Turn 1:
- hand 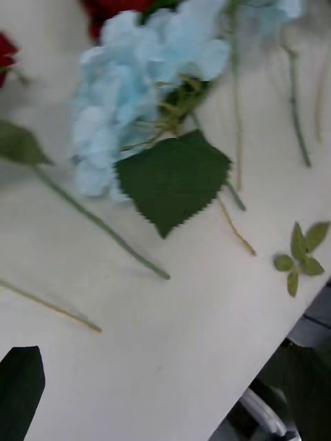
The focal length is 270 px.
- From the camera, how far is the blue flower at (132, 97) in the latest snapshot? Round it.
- That's 20 cm.
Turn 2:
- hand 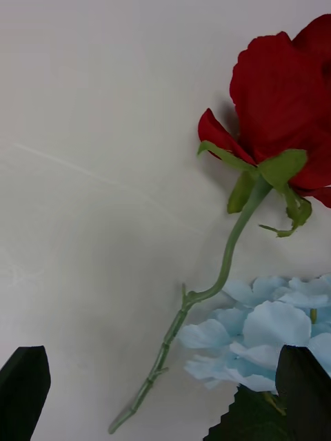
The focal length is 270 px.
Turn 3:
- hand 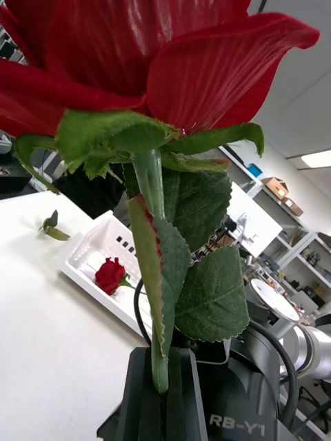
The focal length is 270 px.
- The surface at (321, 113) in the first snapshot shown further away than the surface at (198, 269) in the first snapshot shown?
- Yes.
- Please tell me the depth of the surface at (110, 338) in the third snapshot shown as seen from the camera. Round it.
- The surface at (110, 338) in the third snapshot shown sits about 58 cm away.
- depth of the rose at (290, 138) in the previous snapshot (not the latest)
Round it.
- It's 10 cm away.
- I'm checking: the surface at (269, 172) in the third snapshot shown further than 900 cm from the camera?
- No.
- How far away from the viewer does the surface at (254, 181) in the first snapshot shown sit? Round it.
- It's about 38 cm away.
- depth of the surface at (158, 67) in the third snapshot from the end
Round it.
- The depth is 20 cm.
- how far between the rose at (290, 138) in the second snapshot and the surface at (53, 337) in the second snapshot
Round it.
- My estimate is 21 cm.
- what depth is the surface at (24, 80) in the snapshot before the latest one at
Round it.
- The depth is 15 cm.
